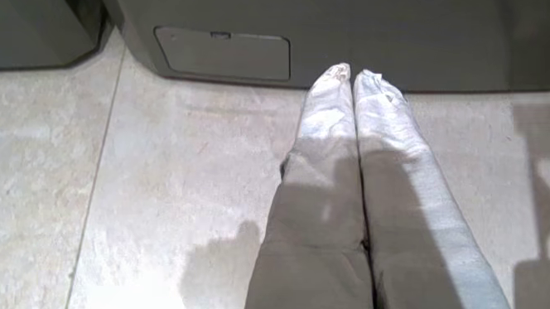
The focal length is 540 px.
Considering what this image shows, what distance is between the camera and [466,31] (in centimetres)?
58.6

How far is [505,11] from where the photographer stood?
54.9cm

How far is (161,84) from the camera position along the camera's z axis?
2.546 ft

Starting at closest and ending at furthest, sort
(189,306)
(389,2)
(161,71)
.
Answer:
(389,2) < (189,306) < (161,71)

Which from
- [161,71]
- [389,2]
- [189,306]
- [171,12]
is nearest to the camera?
[389,2]

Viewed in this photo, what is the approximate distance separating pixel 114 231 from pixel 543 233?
543 millimetres

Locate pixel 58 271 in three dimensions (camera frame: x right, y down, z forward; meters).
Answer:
(-0.266, 0.142, 0.694)

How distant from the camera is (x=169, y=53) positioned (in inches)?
26.96

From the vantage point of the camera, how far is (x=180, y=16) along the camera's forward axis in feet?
1.976

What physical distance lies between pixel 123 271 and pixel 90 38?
0.310 metres

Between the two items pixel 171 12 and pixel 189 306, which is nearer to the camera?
pixel 171 12

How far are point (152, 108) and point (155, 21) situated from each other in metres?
0.173

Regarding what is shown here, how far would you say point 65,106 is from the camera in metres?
0.765

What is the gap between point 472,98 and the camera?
2.459ft

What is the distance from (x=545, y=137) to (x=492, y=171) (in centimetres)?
9.3

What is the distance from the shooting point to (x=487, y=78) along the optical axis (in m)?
0.691

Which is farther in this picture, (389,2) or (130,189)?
(130,189)

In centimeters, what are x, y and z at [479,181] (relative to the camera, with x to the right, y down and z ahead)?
(26.8, 3.5, 71.0)

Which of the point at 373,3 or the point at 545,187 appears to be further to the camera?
the point at 545,187

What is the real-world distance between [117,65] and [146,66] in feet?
0.194

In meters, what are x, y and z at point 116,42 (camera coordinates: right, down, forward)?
(-0.230, -0.164, 0.797)

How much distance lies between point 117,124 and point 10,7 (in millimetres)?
202

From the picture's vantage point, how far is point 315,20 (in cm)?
58.0
